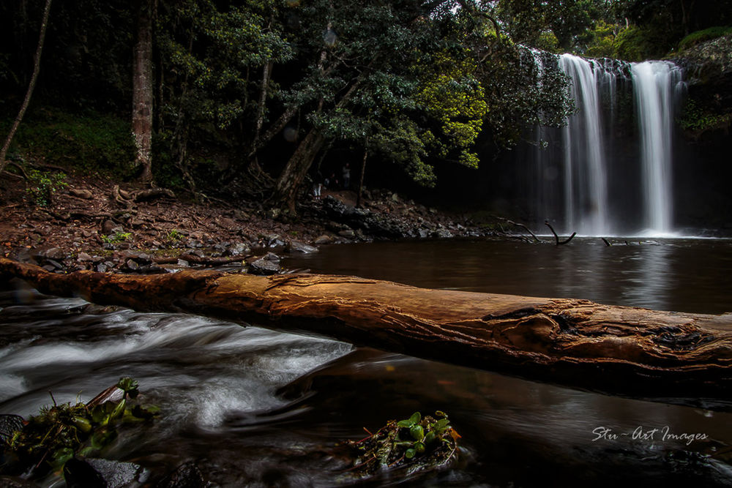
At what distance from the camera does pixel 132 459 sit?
1.49 metres

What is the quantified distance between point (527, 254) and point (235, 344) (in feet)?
26.8

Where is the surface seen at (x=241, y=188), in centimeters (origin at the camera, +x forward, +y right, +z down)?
(1404, -452, -202)

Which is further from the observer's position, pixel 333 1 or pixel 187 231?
pixel 333 1

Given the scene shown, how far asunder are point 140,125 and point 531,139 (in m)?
18.5

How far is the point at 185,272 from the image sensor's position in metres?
2.63

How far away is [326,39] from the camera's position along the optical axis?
476 inches

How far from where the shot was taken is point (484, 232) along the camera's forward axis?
1744 centimetres

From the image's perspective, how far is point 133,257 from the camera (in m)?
5.86

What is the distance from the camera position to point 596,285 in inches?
224

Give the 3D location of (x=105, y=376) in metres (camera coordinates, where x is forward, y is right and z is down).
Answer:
(2.56, -1.72, 0.88)

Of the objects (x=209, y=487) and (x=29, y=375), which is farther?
(x=29, y=375)

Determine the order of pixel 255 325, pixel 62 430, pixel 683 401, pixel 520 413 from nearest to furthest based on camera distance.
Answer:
pixel 683 401 → pixel 62 430 → pixel 520 413 → pixel 255 325

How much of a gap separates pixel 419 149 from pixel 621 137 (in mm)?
13859

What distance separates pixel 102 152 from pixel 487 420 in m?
12.0

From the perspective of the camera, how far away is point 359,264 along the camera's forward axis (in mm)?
7496

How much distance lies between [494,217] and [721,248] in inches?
408

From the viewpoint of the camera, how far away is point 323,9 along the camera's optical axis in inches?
450

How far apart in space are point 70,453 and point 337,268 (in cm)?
552

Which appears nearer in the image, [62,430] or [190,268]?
[62,430]

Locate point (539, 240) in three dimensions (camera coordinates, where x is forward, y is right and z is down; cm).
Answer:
(1438, 642, -14)

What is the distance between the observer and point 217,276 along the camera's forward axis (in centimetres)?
255

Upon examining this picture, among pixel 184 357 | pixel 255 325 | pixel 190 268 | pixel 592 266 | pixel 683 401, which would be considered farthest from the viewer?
pixel 592 266
